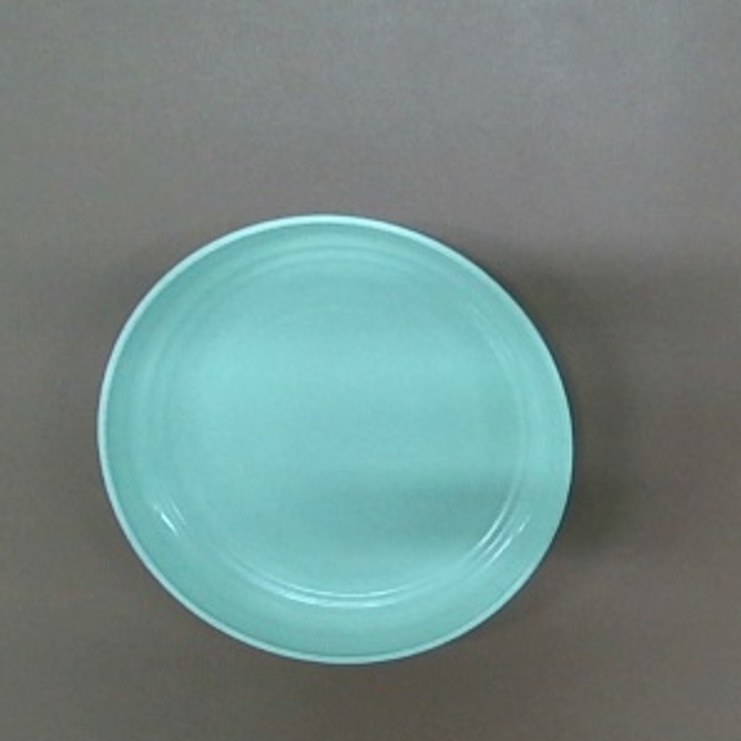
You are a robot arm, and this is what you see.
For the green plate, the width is 19.7 cm.
